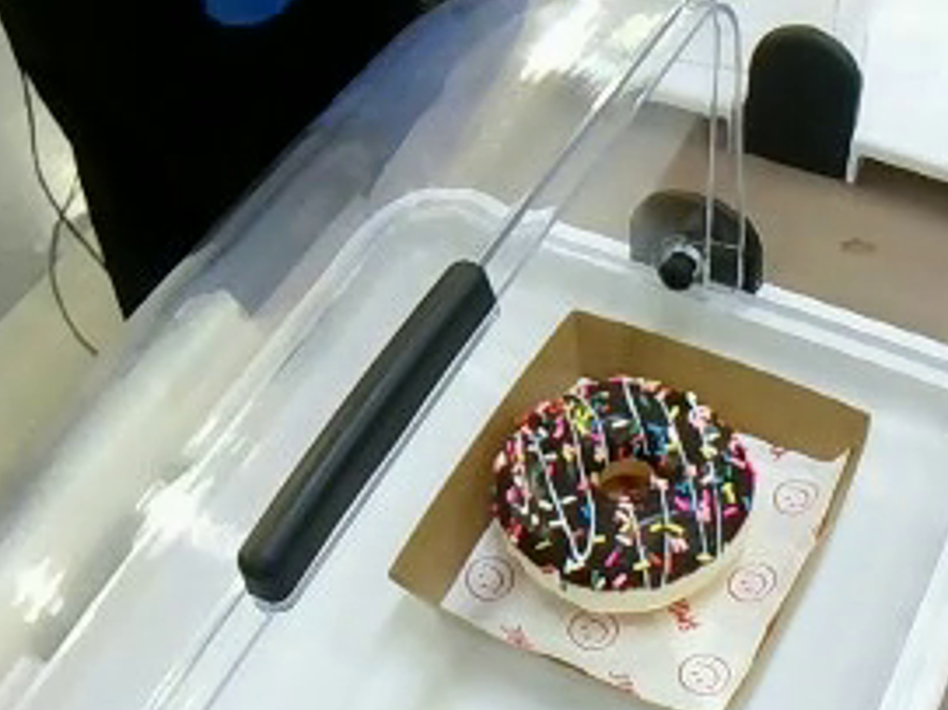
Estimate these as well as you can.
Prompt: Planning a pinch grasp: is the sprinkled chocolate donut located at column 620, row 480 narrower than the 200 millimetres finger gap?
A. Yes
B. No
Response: A.

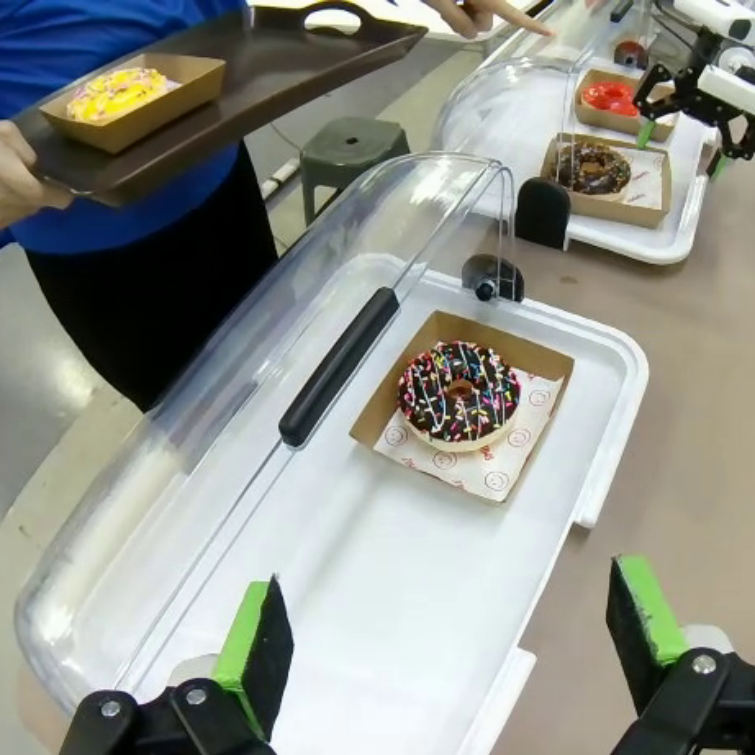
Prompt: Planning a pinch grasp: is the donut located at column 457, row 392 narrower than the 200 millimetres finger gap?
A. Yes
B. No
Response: A.

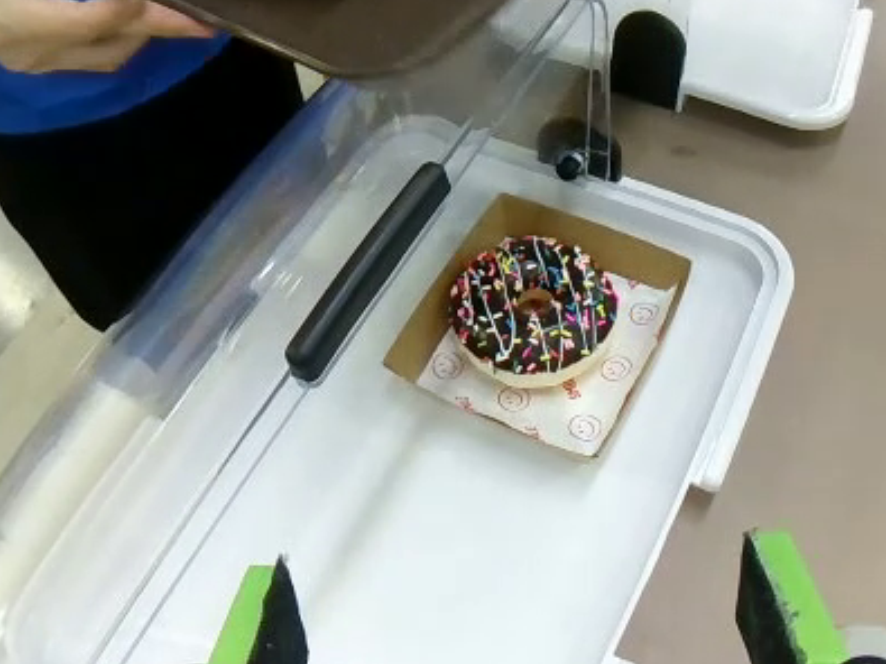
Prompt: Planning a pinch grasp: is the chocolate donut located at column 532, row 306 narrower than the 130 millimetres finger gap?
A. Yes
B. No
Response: A.

